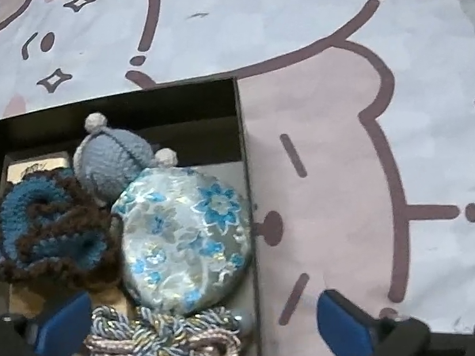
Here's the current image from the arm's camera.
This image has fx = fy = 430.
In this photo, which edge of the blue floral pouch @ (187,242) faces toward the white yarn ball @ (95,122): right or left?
left
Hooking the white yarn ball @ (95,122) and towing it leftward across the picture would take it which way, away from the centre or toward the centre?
away from the centre
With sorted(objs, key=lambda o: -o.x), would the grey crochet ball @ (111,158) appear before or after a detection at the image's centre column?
after
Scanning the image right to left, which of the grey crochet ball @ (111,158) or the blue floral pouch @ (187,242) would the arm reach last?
the grey crochet ball
